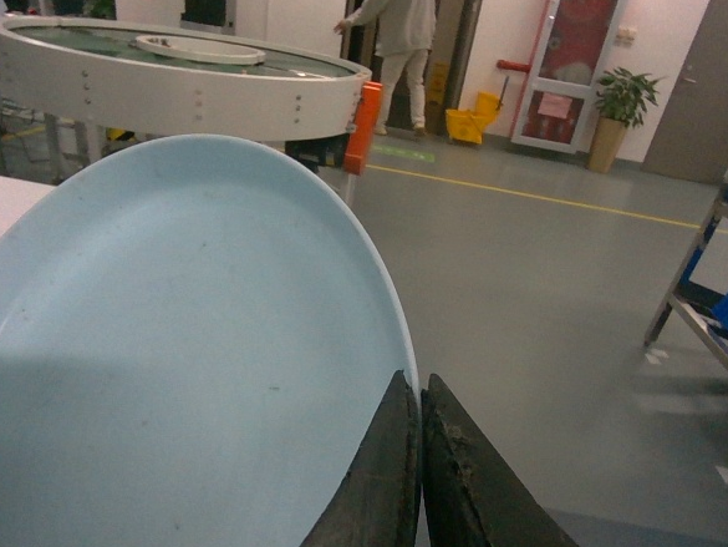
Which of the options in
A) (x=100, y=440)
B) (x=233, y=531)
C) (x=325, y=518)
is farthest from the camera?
(x=100, y=440)

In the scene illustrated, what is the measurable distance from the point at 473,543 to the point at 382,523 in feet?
0.040

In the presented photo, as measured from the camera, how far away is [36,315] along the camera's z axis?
6.75 inches

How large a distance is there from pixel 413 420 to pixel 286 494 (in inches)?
2.04

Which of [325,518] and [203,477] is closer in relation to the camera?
[325,518]

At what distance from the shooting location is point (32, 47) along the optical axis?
1662mm

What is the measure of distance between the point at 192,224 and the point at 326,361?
0.226 ft

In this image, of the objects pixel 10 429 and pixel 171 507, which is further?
pixel 10 429

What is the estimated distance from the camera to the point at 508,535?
0.204 ft

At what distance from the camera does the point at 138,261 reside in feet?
0.548

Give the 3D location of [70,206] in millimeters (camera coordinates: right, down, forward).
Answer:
(-98, -23, 167)

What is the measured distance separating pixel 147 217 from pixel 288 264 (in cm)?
6.0

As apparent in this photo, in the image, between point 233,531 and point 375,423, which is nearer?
point 375,423

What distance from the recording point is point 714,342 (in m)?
1.715

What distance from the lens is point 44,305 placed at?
0.172 meters

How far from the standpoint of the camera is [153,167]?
0.162 metres

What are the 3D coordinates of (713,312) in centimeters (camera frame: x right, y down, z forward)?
(134.3, 14.9, 189.4)

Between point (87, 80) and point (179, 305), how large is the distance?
183.4 centimetres

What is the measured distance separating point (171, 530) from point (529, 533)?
0.099 m

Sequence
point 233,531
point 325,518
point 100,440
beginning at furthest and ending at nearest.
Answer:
1. point 100,440
2. point 233,531
3. point 325,518

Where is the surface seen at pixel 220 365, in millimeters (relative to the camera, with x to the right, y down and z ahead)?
(-40, 26, 140)

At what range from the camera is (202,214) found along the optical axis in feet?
0.529

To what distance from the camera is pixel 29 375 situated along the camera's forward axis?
6.47 inches
